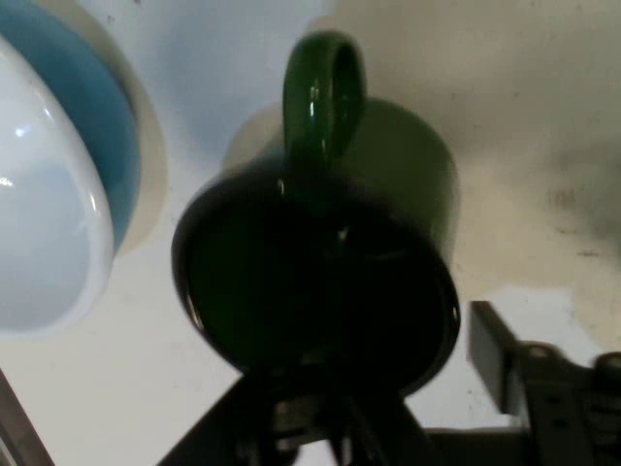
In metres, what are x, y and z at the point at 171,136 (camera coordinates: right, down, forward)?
(-0.060, -0.041, 0.254)

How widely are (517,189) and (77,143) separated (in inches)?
6.26

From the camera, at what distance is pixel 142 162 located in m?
0.27

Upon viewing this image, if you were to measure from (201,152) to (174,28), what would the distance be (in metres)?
0.05

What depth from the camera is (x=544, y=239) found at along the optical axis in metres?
0.23

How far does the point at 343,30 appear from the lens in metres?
0.21

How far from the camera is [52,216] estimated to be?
0.917 ft

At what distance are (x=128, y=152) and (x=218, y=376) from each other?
14.2 cm

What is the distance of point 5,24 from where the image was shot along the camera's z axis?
21.8cm

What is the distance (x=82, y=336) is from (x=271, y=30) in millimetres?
225

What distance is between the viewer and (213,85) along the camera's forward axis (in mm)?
236

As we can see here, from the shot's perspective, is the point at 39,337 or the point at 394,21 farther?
the point at 39,337

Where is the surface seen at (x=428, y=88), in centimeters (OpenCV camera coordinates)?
(4.2, -5.2, 21.1)

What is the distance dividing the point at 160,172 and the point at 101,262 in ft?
0.22

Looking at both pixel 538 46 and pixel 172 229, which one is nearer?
pixel 538 46

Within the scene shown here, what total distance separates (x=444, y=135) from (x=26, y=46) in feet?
0.52

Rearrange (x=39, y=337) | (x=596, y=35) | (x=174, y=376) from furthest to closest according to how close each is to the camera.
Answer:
(x=174, y=376) > (x=39, y=337) > (x=596, y=35)

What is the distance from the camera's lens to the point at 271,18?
21.5 cm

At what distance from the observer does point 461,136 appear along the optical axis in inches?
8.53

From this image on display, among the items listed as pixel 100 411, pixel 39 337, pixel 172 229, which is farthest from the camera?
pixel 100 411

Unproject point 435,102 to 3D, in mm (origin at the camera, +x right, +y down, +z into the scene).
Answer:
(45, -47, 213)

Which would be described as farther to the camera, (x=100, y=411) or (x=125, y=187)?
(x=100, y=411)

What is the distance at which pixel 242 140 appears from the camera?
245 mm
